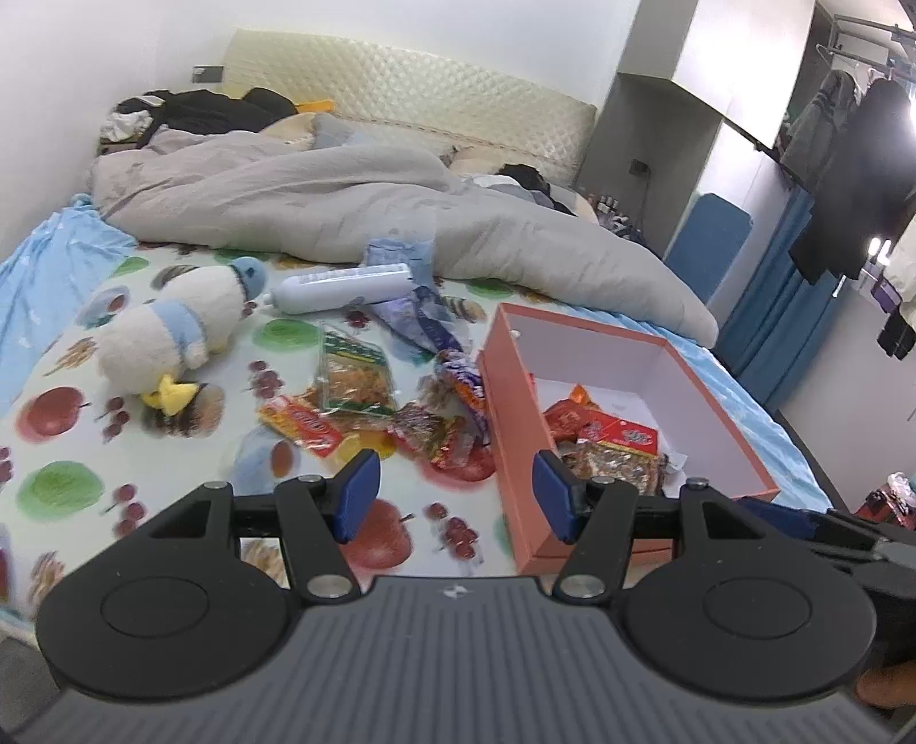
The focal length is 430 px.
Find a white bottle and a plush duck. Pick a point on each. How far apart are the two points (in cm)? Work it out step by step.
White bottle: pixel (364, 285), depth ~ 64.3 cm
Plush duck: pixel (147, 347), depth ~ 35.6 cm
Difference in the image plane ~ 20.2 cm
Depth difference = 64.3 - 35.6 = 28.7 cm
Straight-line distance = sqrt(difference in the image plane**2 + depth difference**2) = sqrt(20.2**2 + 28.7**2) = 35.1 cm
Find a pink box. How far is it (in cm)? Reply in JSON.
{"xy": [536, 355], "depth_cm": 64.3}
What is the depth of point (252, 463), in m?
0.396
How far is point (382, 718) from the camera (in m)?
0.035
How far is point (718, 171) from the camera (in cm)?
163.8
